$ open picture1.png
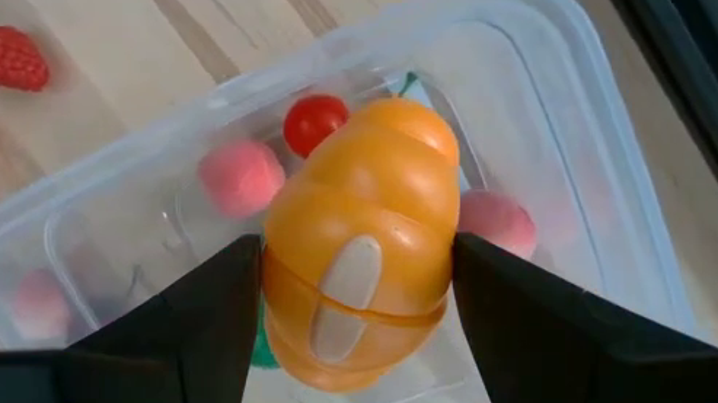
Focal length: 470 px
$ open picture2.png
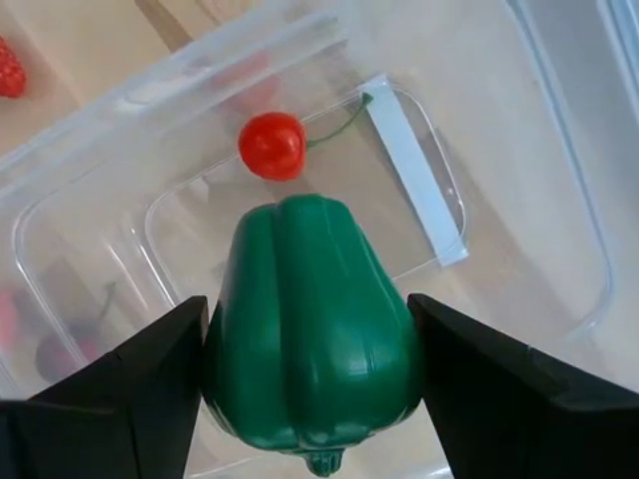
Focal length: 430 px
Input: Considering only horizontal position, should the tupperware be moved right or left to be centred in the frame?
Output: left
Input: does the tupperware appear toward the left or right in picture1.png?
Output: left
